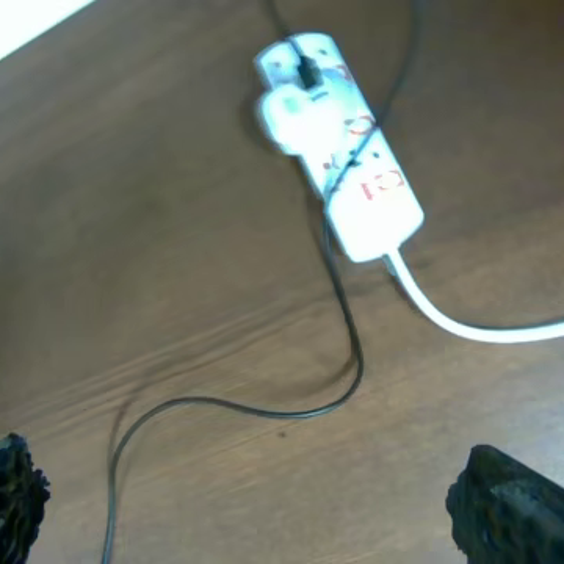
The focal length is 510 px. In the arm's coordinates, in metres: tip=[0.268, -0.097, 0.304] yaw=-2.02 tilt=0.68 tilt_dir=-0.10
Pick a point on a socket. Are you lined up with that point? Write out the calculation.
Socket: pixel (343, 149)
Spot straight below the gripper: (364, 405)
Offset right in the image ≈ -0.007 m
Offset up in the image ≈ 0.203 m
Image right, in the arm's axes = (cos(yaw), sin(yaw)) = (cos(-2.02), sin(-2.02)) = (-0.434, -0.901)
Image up, in the arm's axes = (-sin(yaw), cos(yaw)) = (0.901, -0.434)
Move = offset right * image right + offset up * image up = -0.007 * (-0.434, -0.901) + 0.203 * (0.901, -0.434) = (0.186, -0.082) m
Goal = tip + move = (0.268, -0.097) + (0.186, -0.082) = (0.454, -0.179) m
Distance to move = sqrt(0.186^2 + (-0.082)^2) = 0.203 m
Lined up (within 0.02 m)? 0.203 >= 0.02, so no
